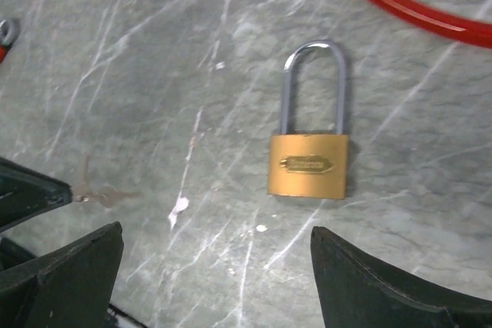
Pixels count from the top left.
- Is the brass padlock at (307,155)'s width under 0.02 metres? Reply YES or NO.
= NO
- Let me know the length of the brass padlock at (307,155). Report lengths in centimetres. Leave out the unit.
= 11.5
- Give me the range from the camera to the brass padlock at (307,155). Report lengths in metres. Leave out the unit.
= 0.246
